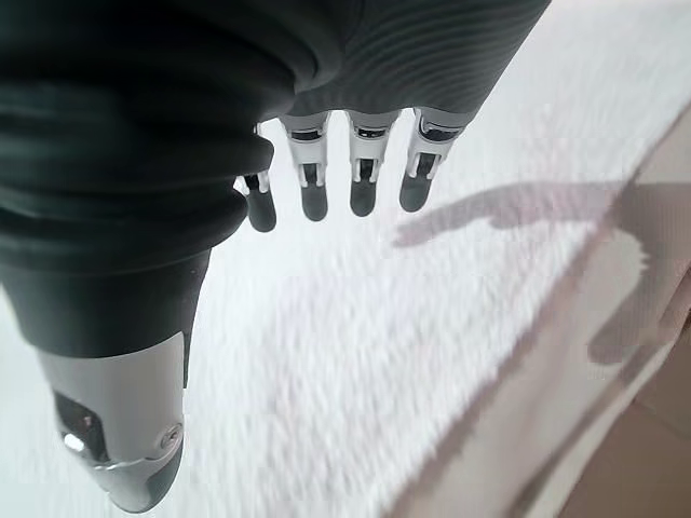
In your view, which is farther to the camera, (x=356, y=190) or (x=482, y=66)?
(x=356, y=190)

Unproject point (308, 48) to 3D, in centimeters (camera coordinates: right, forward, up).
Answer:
(-0.3, 5.7, 3.8)

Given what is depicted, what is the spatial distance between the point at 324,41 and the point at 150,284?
0.164 ft

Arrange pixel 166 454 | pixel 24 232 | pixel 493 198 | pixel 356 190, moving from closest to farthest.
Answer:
pixel 24 232 → pixel 166 454 → pixel 356 190 → pixel 493 198

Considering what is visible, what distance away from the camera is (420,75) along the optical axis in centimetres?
8.4

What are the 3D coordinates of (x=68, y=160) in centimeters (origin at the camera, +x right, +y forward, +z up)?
(-3.3, 4.3, 1.5)

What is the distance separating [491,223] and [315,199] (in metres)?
0.13

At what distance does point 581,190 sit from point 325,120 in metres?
0.20

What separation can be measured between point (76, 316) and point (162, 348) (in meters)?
0.01

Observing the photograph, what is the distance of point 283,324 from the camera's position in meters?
0.22

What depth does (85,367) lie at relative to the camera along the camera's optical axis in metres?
0.06

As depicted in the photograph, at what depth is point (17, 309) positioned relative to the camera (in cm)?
5.3

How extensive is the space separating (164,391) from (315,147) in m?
0.11

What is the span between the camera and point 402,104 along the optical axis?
0.320ft

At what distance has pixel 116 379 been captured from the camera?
2.37 inches

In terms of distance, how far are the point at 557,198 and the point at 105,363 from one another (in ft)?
0.87

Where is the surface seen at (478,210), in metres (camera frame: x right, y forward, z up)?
(0.103, 0.234, 0.044)

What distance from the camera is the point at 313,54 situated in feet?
0.19

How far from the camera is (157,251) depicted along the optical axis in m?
0.05

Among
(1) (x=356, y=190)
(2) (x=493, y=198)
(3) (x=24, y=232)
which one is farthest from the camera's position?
(2) (x=493, y=198)

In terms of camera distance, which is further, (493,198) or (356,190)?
(493,198)

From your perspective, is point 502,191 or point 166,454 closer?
point 166,454

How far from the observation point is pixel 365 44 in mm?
73
